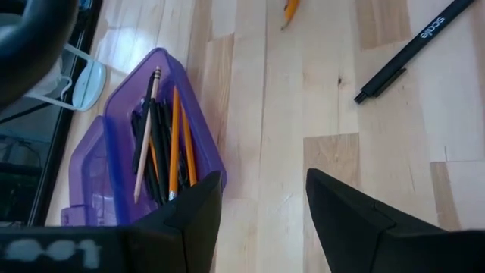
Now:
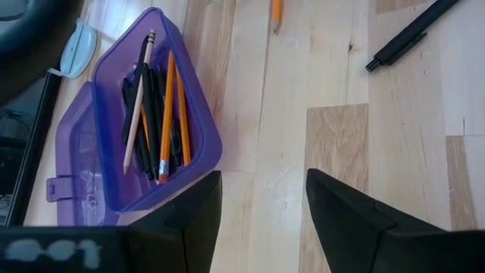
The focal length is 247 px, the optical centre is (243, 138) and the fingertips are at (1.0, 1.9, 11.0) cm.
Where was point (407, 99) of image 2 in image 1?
[393, 128]
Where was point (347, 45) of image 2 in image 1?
[336, 79]
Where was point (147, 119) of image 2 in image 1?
[155, 150]
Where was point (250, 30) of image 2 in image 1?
[248, 66]
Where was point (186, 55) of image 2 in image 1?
[190, 88]
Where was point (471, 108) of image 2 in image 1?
[451, 137]
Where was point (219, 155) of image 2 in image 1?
[224, 183]
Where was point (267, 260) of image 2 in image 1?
out of view
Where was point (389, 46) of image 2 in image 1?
[373, 80]
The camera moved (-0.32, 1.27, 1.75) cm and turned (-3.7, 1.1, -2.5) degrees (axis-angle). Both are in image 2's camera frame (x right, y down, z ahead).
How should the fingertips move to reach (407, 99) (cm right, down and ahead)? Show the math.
Same point in image 1: (393, 128)
Lens distortion: small
With the camera's turn undone = (393, 128) rotated by (3.7, -1.1, 2.5) degrees = (388, 119)
Parallax in y = 119 - 99 = 20 px
Pixels from centre = 119 - 138 = -19 px
Depth = (focal length * move down - pixels from centre * move ahead) / parallax = (247 * 1.27 - (-19) * 1.75) / 20 = (313.69 - (-33.25)) / 20 = 346.94 / 20 = 17.3 cm
Right of the camera: about 11.6 cm
Down from the camera: about -2.8 cm
Offset = (right, down, depth) - fingertips = (11.6, -2.8, 17.3) - (1.0, 1.9, 11.0) = (10.6, -4.7, 6.3) cm
Would closing now pinch that exact spot? no
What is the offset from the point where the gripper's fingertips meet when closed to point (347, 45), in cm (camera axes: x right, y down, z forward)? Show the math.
Same point in image 1: (336, 79)
Lens distortion: small
With the camera's turn undone = (336, 79) rotated by (3.7, -1.1, 2.5) degrees = (335, 66)
Parallax in y = 66 - 45 = 21 px
Pixels from centre = 66 - 138 = -72 px
Depth = (focal length * move down - pixels from centre * move ahead) / parallax = (247 * 1.27 - (-72) * 1.75) / 21 = (313.69 - (-126)) / 21 = 439.69 / 21 = 20.9 cm
Right of the camera = (x - centre x) * depth / focal length = (347 - 243) * 20.9 / 247 = 8.8 cm
Down from the camera = (y - centre y) * depth / focal length = (45 - 138) * 20.9 / 247 = -7.9 cm
Offset = (right, down, depth) - fingertips = (8.8, -7.9, 20.9) - (1.0, 1.9, 11.0) = (7.8, -9.8, 9.9) cm
Would closing now pinch that exact spot? no
